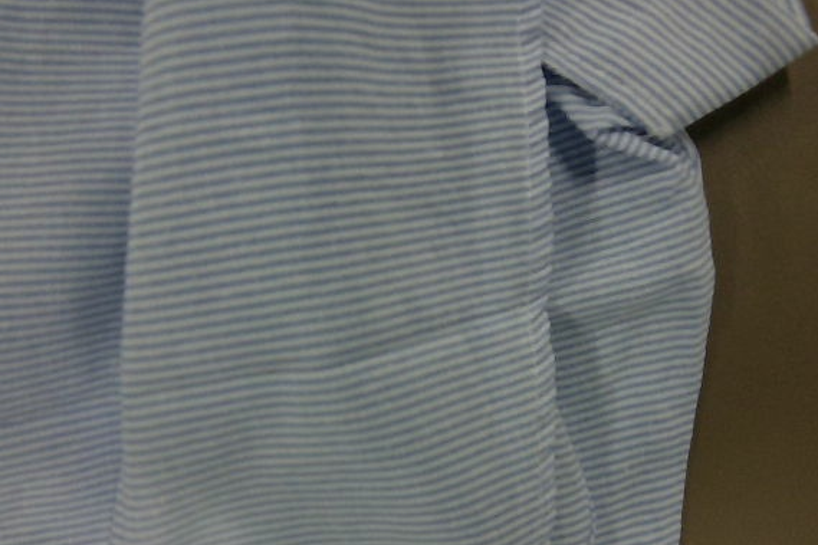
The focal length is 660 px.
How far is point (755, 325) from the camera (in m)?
0.179
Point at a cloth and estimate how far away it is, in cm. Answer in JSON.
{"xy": [321, 170], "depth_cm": 14.2}
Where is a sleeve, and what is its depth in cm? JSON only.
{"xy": [669, 19], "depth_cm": 16.7}
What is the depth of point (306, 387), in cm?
14.6
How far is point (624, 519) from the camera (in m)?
0.176
